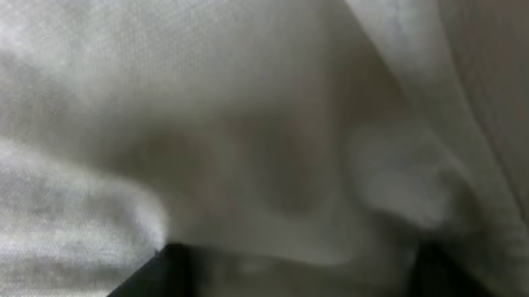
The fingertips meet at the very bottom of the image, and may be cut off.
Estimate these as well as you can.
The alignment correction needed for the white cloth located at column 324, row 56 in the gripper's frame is 0.004 metres right and 0.042 metres up.
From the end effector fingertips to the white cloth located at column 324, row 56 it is 0.043 metres.
